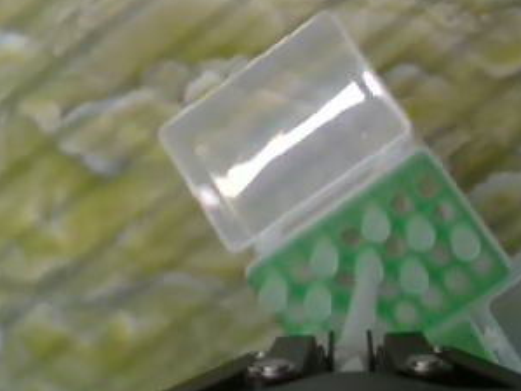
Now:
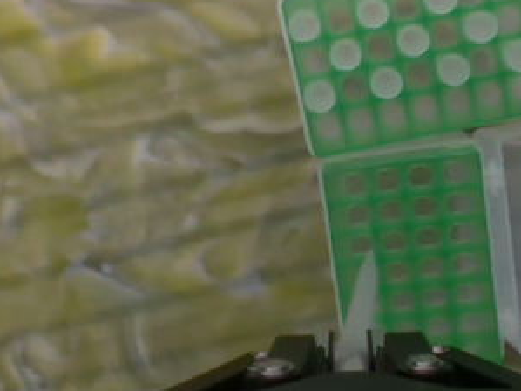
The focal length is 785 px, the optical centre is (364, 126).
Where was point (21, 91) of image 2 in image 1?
out of view
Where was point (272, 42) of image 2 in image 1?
hidden
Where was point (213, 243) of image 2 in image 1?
out of view
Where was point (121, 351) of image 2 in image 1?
out of view
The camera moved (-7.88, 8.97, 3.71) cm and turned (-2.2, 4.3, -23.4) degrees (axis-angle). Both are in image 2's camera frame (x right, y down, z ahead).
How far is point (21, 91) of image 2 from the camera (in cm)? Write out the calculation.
Same point in image 1: out of view, so can't triangulate
Depth by eye ≈ 52.8 cm
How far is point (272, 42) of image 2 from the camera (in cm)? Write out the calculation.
Same point in image 1: hidden, so can't triangulate
Depth by eye ≈ 52.5 cm
